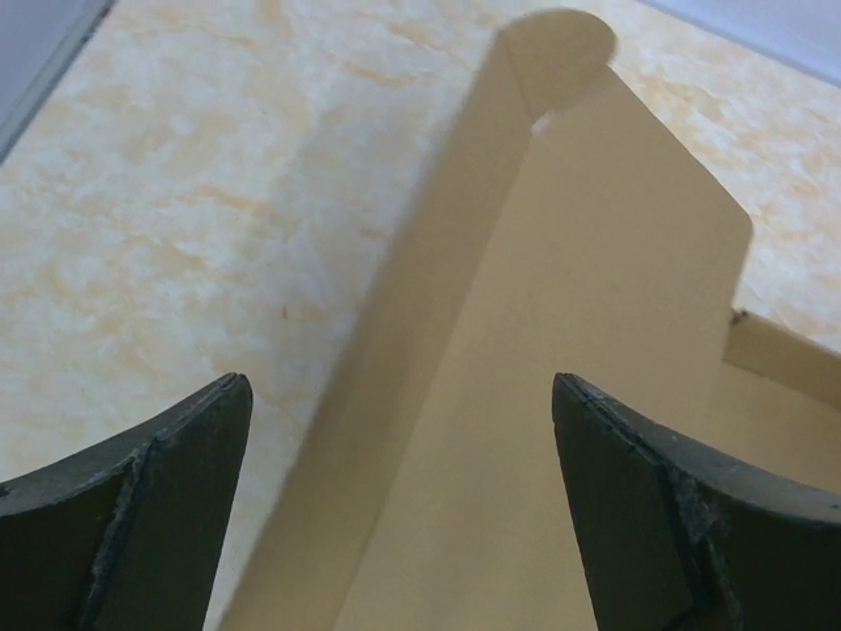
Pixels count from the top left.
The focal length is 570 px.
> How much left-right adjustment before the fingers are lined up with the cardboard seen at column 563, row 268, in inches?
3.0 in to the right
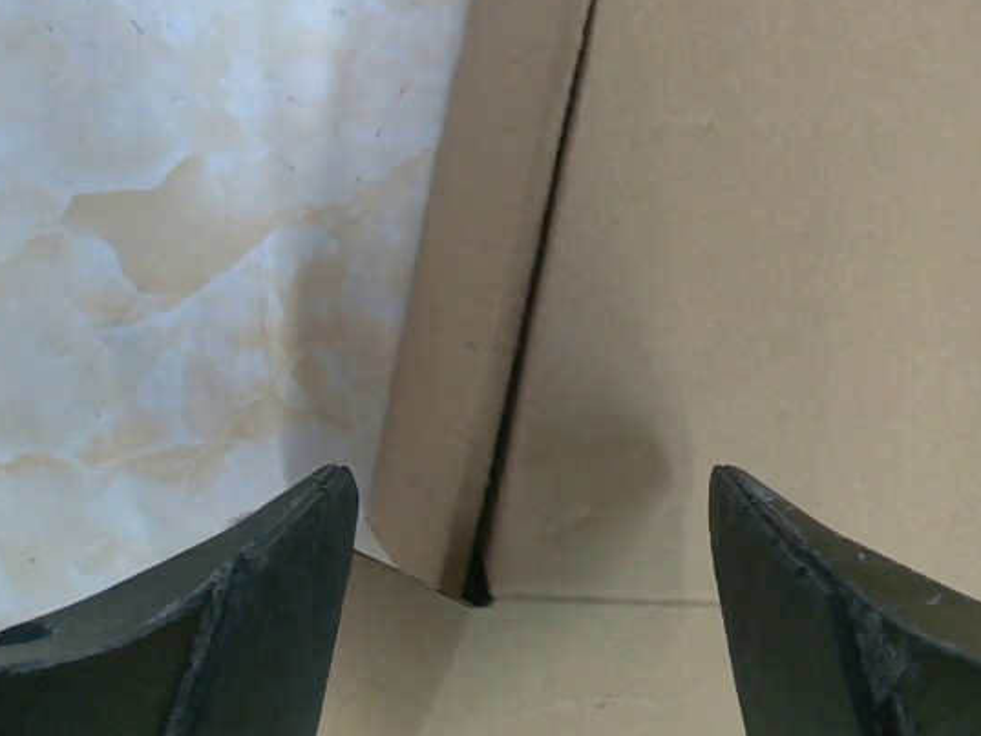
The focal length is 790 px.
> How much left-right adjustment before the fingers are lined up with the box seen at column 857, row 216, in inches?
2.8 in to the right
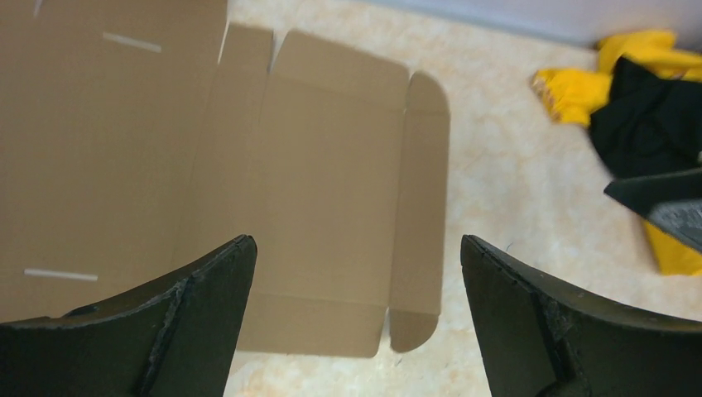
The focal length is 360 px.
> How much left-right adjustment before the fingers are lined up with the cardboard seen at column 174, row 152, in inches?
7.8 in to the left
